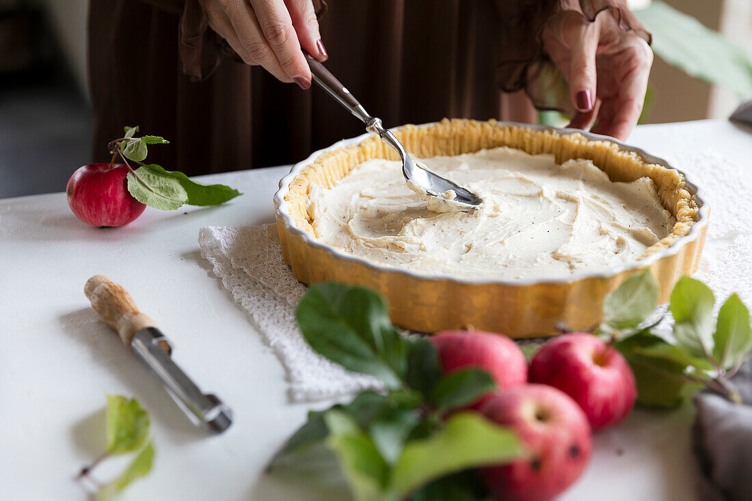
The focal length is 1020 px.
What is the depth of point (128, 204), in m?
0.72
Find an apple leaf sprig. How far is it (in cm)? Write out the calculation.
Location: (160, 178)
Edge pixels: (107, 145), (223, 202)
Apparent size = √((223 − 107)² + (202 − 145)²) = 129 px
Actual size ≈ 9.1 cm
Depth = focal length × actual size / apparent size = 1020 × 9.1 / 129 = 72.0 cm
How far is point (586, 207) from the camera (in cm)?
71.5
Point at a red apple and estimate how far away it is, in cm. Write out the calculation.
Location: (587, 376)
Edge pixels: (543, 344), (631, 407)
Apparent size = √((631 − 543)² + (407 − 344)²) = 108 px
Actual size ≈ 5.5 cm
Depth = focal length × actual size / apparent size = 1020 × 5.5 / 108 = 51.9 cm
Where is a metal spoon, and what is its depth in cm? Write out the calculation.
Location: (409, 165)
Edge pixels: (305, 55), (467, 209)
Apparent size = √((467 − 305)² + (209 − 55)²) = 224 px
Actual size ≈ 16.5 cm
Depth = focal length × actual size / apparent size = 1020 × 16.5 / 224 = 75.1 cm
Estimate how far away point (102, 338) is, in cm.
61.1
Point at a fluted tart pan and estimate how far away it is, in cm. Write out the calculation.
Location: (488, 293)
Edge pixels: (277, 227), (705, 236)
Apparent size = √((705 − 277)² + (236 − 227)²) = 428 px
Actual size ≈ 26.4 cm
Depth = focal length × actual size / apparent size = 1020 × 26.4 / 428 = 62.9 cm
